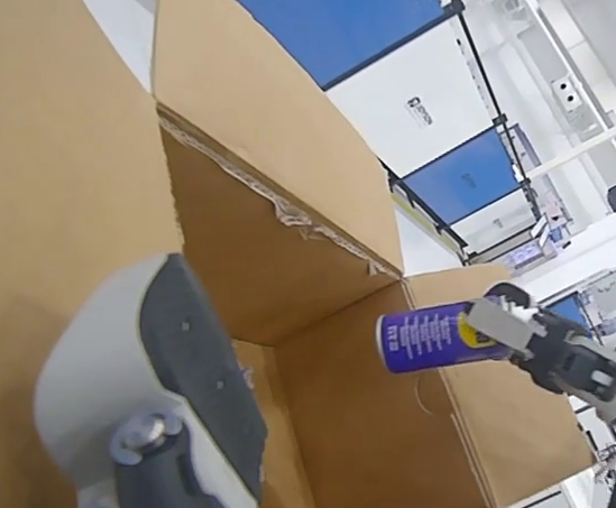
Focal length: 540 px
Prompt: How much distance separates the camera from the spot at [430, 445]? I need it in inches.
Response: Approximately 18.3 inches.

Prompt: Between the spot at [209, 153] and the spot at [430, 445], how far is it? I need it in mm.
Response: Approximately 312 millimeters.

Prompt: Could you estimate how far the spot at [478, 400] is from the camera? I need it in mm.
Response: Approximately 474 millimeters.

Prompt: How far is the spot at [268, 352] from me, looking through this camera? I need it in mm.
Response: Approximately 574 millimeters.

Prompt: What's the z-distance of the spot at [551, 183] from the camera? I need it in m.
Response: Approximately 6.363 meters.

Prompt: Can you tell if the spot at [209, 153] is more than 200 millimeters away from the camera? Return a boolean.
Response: True

